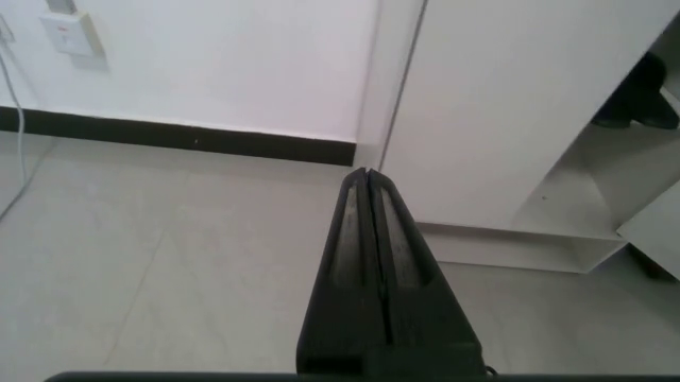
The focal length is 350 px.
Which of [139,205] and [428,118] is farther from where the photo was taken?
[139,205]

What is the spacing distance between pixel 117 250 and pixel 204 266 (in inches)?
6.88

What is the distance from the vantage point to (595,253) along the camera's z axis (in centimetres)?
73.2

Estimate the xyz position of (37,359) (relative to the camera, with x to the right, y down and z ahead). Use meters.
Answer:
(-0.477, 0.260, 0.551)

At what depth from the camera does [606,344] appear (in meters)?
0.689

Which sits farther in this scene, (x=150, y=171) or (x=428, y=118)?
(x=150, y=171)

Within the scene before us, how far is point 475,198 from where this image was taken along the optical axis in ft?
1.947

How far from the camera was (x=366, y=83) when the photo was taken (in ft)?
2.443

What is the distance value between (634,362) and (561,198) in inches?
13.71

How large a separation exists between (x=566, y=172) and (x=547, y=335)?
0.357 meters

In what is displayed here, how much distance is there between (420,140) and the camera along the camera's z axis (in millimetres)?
501

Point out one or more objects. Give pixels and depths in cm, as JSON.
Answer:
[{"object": "floor", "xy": [159, 276], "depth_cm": 65.8}]

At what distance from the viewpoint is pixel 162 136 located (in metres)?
0.834

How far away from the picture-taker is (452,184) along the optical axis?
1.863 ft

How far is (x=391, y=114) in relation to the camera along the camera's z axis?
471 millimetres

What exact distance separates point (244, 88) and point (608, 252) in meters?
0.843

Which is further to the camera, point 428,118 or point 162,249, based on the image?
point 162,249

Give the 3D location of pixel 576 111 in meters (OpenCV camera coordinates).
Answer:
(0.329, -0.116, 0.464)
